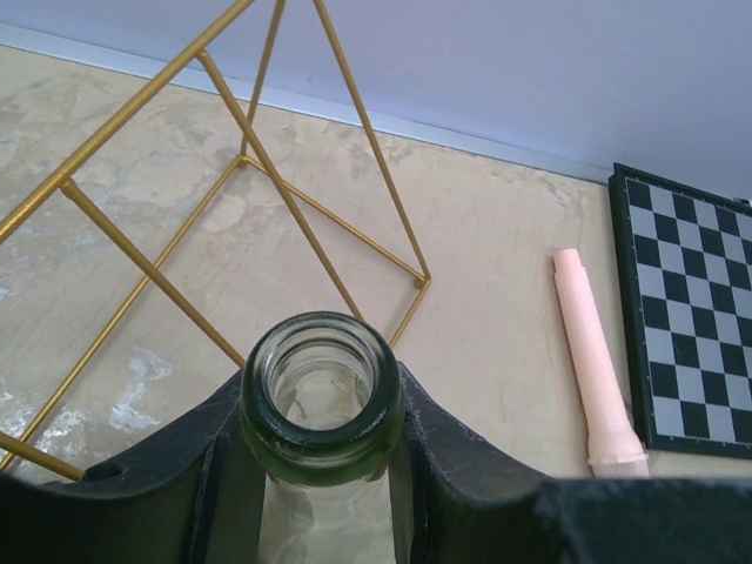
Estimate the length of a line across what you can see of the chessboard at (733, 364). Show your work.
Real size ≈ 31.1 cm
Edges: (715, 196), (743, 457)
Size in the image = √((743 − 715)² + (457 − 196)²) = 262 px
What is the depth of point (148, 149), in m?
0.415
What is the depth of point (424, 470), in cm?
7.6
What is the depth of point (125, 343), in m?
0.366
